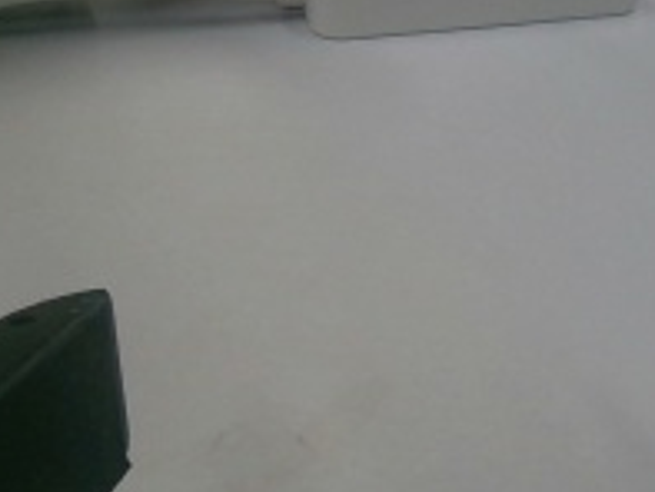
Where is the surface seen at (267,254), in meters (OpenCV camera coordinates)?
(-0.021, 0.003, 0.263)

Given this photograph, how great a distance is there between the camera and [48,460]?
0.077 meters

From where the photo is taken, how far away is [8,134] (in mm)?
331

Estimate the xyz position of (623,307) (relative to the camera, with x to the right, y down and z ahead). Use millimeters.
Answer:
(101, 21, 236)

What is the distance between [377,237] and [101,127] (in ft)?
0.475

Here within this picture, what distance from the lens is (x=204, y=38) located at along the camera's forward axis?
1.333 ft

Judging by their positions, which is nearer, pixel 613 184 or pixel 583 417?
pixel 583 417

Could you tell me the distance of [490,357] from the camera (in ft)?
0.725

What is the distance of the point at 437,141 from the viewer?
1.049 ft

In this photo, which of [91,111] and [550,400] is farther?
[91,111]

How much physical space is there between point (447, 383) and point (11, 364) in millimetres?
158

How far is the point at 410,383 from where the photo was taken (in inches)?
8.45

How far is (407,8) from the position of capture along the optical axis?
0.402 m

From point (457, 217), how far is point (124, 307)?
12.5cm

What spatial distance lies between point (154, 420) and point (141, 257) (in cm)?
7.3

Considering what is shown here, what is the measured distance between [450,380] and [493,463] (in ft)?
0.101

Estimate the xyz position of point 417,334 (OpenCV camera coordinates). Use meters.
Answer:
(0.029, 0.028, 0.230)

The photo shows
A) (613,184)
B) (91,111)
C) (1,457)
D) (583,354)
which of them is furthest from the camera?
(91,111)

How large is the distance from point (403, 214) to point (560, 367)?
0.091 meters

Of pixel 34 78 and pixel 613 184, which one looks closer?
pixel 613 184

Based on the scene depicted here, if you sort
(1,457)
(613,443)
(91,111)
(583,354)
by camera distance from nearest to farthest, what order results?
(1,457) < (613,443) < (583,354) < (91,111)

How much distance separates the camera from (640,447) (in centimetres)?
19.3

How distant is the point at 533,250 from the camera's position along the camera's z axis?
0.260m
